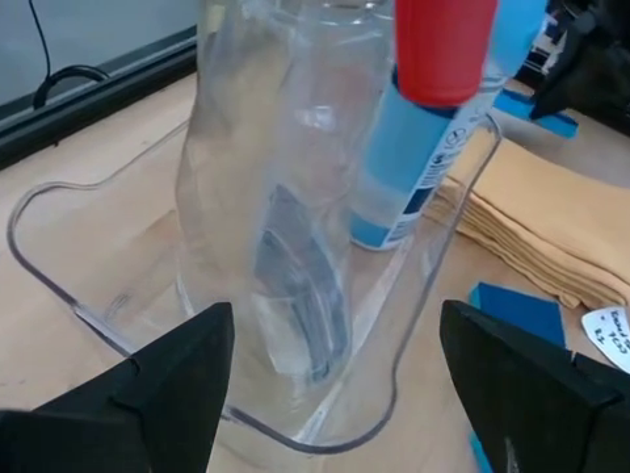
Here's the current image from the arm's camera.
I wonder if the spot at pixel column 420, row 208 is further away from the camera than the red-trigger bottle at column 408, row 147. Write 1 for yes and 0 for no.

1

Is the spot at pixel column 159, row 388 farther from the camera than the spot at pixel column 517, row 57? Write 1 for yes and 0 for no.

0

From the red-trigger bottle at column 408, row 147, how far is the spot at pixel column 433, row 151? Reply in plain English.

Measured in 3D, the distance from the red-trigger bottle at column 408, row 147 to the spot at pixel column 433, row 151 is 1.4 cm.

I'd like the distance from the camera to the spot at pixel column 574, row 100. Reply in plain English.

From the look of it, the spot at pixel column 574, row 100 is 41.2 cm from the camera.

